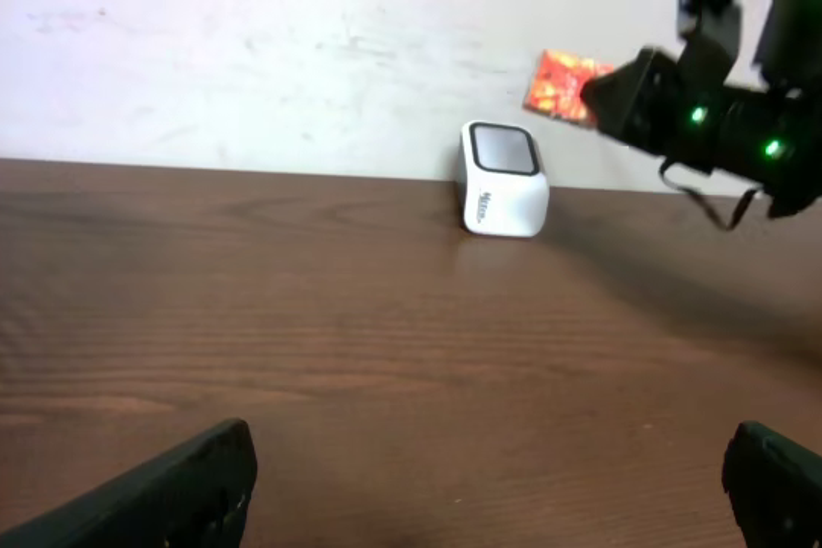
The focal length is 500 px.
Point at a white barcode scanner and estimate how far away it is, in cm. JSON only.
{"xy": [501, 178], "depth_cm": 49.9}
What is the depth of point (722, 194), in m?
0.774
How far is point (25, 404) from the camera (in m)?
0.266
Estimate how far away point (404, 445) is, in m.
0.291
